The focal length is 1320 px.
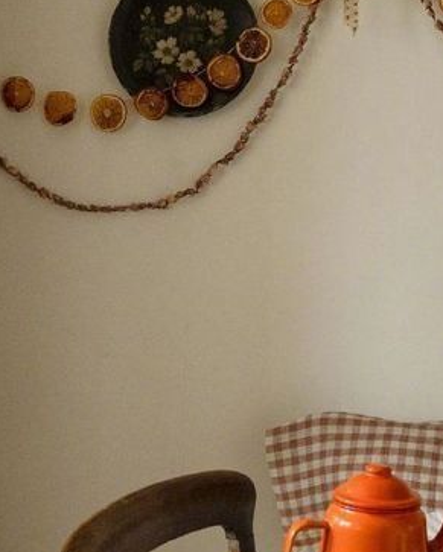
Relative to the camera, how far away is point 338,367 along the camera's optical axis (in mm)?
2593

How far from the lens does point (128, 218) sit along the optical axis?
2.60m

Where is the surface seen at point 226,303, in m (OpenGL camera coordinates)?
(0.01, -0.05, -2.60)

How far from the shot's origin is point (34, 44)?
2590 millimetres

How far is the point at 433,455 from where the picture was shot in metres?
2.44

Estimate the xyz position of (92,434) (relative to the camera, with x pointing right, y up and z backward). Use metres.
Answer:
(-0.25, -0.31, -2.62)

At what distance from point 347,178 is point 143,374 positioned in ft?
1.83

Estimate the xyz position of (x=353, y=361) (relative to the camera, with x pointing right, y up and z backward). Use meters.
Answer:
(0.26, -0.17, -2.59)

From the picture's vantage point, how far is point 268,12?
2543mm

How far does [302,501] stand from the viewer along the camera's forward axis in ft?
8.16

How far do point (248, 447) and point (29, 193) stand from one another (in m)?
0.66

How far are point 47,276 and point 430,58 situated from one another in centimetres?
86

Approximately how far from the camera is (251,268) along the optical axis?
8.51 feet

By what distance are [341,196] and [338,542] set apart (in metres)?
1.16

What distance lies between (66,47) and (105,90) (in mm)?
112

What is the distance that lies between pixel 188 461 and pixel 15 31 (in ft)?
2.97

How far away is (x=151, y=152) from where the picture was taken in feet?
8.50

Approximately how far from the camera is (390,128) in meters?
2.56
